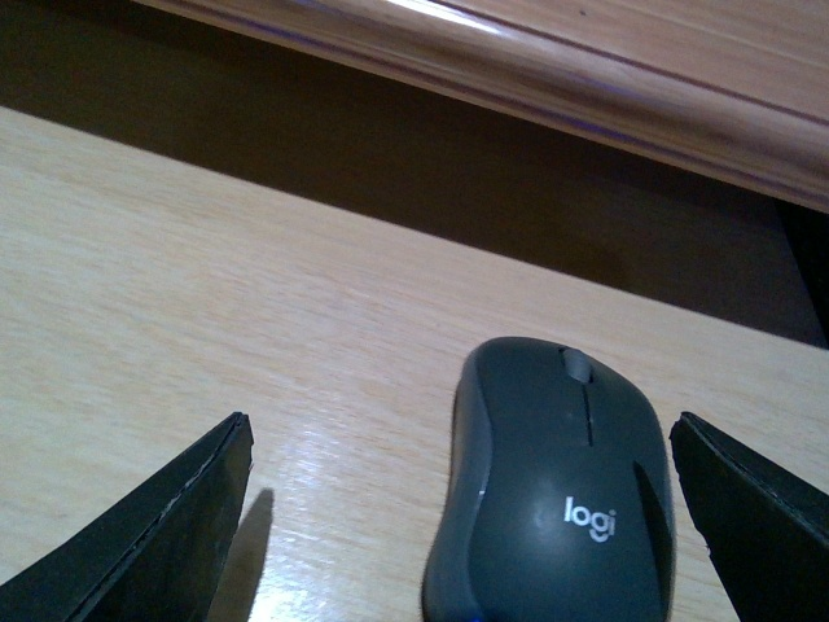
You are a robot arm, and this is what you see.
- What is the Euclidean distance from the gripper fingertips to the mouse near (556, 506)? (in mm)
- about 27 mm
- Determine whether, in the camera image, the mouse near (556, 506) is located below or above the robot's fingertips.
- below
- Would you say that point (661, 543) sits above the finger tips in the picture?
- no
